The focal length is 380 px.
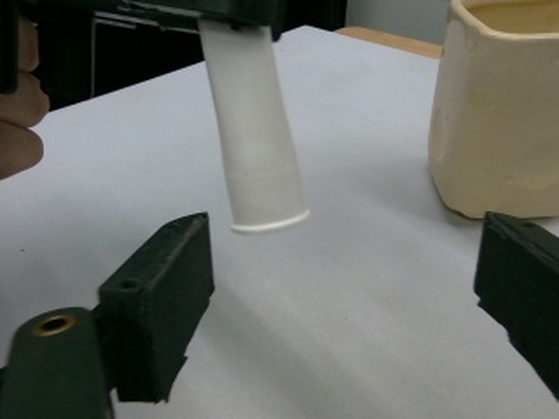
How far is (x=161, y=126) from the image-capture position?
1.202 feet

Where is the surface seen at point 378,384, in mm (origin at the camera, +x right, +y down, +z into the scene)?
(42, 75, 159)

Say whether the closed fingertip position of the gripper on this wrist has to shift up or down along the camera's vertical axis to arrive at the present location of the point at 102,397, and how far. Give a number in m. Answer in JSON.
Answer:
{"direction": "down", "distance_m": 0.017}

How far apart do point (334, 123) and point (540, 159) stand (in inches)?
7.15

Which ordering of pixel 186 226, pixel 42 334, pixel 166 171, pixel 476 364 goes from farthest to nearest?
1. pixel 166 171
2. pixel 476 364
3. pixel 186 226
4. pixel 42 334

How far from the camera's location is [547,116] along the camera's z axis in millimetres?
166

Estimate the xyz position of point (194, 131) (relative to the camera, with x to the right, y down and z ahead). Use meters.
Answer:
(-0.076, -0.070, 0.351)

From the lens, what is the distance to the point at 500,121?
0.170 metres

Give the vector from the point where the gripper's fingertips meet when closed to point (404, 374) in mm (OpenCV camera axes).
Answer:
(36, 65, 49)

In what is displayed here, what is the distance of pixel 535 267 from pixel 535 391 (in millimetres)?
113

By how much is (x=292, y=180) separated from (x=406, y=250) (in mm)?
118

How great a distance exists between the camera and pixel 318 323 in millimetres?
185

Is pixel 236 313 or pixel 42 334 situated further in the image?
pixel 236 313

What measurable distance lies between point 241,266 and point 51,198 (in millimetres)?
171

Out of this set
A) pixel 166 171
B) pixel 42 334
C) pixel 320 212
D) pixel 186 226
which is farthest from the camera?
pixel 166 171

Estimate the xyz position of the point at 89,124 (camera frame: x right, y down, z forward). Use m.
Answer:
(-0.183, -0.082, 0.384)

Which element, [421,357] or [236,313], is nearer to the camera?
[421,357]

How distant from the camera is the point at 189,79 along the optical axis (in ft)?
1.473

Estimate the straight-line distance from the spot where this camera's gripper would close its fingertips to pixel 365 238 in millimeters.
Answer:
119

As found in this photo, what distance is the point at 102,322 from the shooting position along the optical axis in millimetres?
69

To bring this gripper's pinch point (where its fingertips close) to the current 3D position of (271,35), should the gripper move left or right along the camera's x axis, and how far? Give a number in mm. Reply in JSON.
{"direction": "left", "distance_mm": 21}

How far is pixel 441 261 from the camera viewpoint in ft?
0.666

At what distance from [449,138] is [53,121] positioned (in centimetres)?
38.0

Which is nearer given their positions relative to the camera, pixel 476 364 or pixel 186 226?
pixel 186 226

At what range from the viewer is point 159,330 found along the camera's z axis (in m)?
0.071

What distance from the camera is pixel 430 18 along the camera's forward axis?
133.0 centimetres

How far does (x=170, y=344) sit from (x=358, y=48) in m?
0.479
